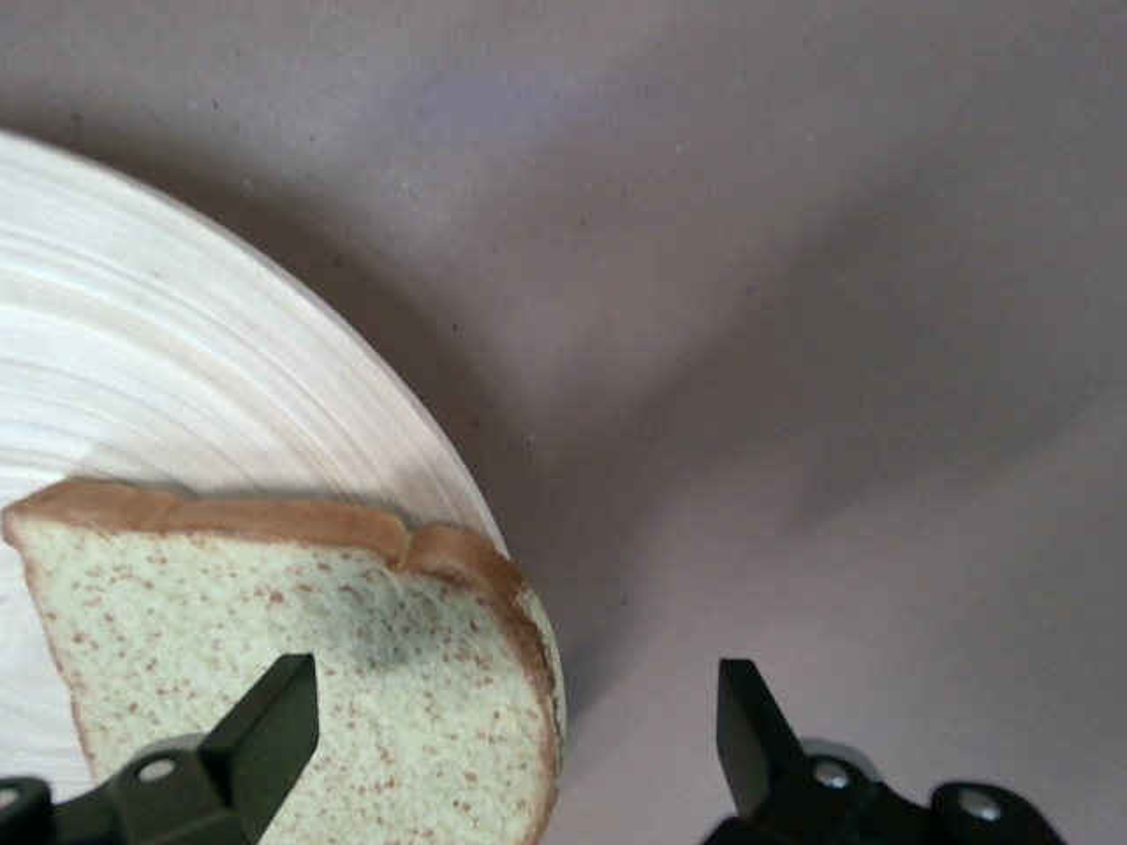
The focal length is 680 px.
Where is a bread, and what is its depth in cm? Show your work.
Pixel: (169, 599)
Edges: (52, 651), (562, 696)
Apparent size = sqrt((562 - 52)^2 + (696 - 651)^2) = 512 px
Physical size ≈ 13.4 cm
Depth = focal length * physical size / apparent size = 680 * 13.4 / 512 = 17.8 cm
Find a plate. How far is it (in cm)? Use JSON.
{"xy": [169, 361], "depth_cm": 16.3}
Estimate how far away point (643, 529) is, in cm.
21.5
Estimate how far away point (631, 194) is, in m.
0.19
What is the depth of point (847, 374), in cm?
20.4
